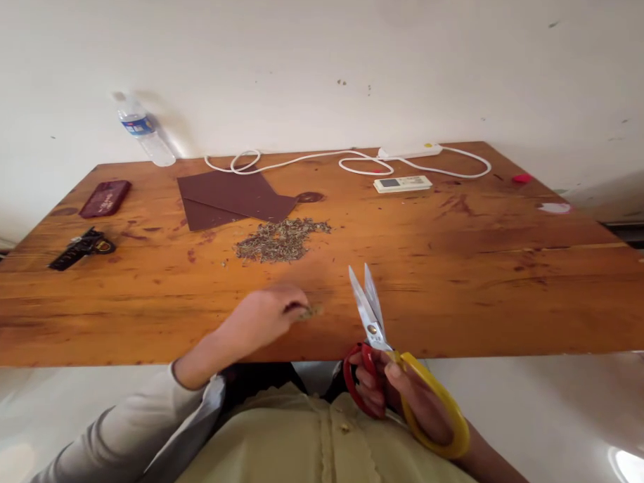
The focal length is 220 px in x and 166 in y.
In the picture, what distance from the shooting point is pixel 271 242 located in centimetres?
42.4

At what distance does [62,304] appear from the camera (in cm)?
31.8

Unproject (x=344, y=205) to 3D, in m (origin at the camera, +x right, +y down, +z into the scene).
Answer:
(0.046, -0.107, 0.505)

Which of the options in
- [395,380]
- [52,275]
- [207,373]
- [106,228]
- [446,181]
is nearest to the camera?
[207,373]

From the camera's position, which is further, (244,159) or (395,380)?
(244,159)

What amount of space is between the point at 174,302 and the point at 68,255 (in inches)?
10.01

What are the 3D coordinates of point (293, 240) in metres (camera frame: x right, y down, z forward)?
(-0.059, -0.003, 0.431)

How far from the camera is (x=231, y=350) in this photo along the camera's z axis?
21.3cm

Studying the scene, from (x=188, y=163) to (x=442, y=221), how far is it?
0.70 meters

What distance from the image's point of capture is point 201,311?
33.2 cm

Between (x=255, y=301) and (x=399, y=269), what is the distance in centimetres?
26.2

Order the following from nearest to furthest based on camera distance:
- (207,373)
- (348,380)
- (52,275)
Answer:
(207,373)
(348,380)
(52,275)

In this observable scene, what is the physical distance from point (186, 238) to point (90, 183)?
416 millimetres

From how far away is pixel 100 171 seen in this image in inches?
22.02

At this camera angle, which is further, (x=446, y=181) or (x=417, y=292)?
(x=446, y=181)

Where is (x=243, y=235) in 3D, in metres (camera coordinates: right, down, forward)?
(-0.163, -0.017, 0.436)

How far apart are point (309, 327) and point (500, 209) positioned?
19.84 inches

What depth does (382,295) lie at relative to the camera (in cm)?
37.3

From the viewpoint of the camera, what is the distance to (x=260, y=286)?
0.37 m

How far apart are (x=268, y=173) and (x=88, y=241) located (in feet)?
1.46

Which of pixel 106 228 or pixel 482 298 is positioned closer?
pixel 482 298

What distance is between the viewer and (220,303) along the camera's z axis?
34.7cm

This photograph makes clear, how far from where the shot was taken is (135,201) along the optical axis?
490 mm
